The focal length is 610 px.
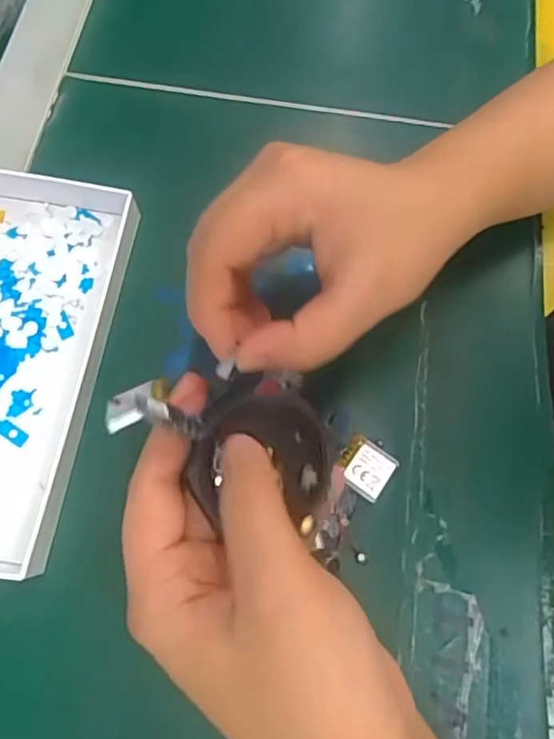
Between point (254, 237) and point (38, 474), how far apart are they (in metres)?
0.161

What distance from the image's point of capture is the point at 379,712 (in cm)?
19.1

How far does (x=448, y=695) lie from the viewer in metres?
0.279

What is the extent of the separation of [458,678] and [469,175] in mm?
206

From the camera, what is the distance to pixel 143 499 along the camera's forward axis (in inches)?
8.83

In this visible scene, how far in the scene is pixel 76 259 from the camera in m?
0.313

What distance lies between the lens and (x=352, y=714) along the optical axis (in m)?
0.190

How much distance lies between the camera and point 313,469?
22.8cm

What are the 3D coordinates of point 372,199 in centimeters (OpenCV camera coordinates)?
(3.4, -6.3, 21.0)

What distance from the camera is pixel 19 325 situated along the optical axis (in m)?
0.306

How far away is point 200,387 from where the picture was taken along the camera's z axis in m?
0.236

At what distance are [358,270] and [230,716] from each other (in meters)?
0.139

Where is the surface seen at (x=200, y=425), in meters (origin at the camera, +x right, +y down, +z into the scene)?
(-0.027, 0.016, 0.225)

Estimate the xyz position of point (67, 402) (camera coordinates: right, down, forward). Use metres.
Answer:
(-0.098, 0.011, 0.301)

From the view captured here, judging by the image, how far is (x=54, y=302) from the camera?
0.308m
